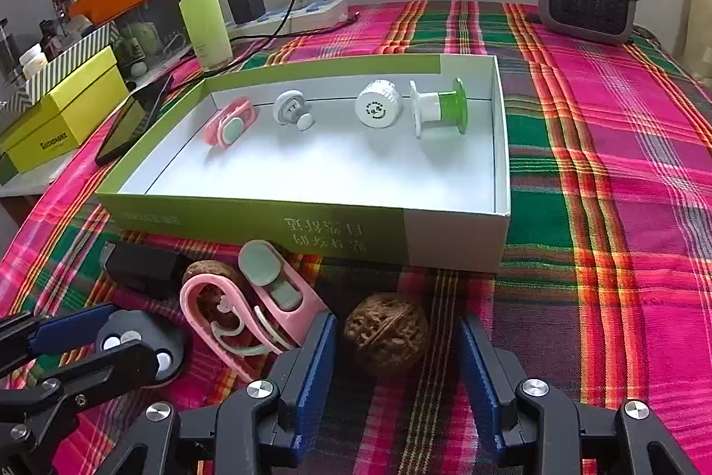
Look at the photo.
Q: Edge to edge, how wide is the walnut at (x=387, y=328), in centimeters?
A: 2.9 centimeters
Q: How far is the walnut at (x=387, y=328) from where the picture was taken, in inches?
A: 4.4 inches
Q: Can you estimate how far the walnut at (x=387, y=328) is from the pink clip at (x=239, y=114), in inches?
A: 8.2 inches
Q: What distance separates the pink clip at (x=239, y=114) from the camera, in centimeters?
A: 23.7 centimeters
